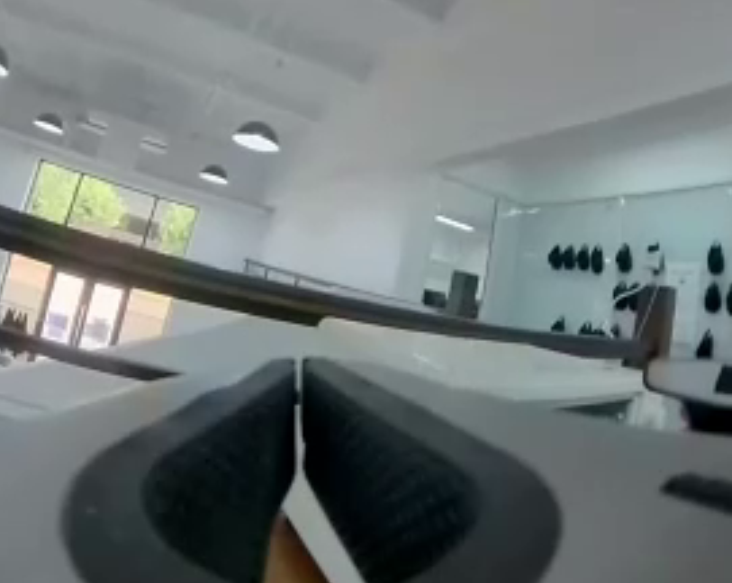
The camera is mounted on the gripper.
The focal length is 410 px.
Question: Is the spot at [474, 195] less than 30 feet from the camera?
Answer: yep

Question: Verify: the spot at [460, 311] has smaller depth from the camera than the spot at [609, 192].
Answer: yep

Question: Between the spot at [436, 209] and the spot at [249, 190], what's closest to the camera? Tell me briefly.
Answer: Pretty sure it's the spot at [436, 209].

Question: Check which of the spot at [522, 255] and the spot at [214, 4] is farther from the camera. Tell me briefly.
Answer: The spot at [522, 255] is further away.

